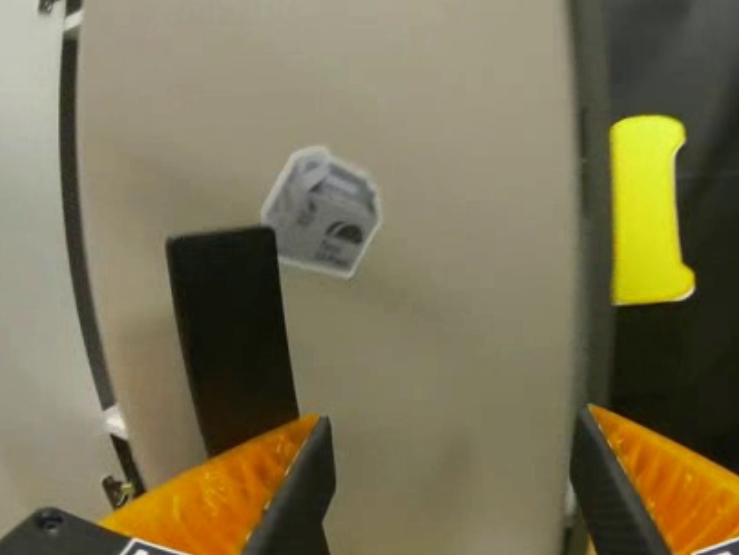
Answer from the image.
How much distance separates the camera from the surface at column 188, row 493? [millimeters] About 111 mm
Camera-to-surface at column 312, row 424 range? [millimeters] About 154 mm
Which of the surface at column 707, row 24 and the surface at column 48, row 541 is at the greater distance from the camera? The surface at column 707, row 24
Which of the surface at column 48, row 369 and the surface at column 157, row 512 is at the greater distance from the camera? The surface at column 48, row 369
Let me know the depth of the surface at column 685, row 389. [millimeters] About 834 mm
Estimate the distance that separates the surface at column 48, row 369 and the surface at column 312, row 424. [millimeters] About 449 mm
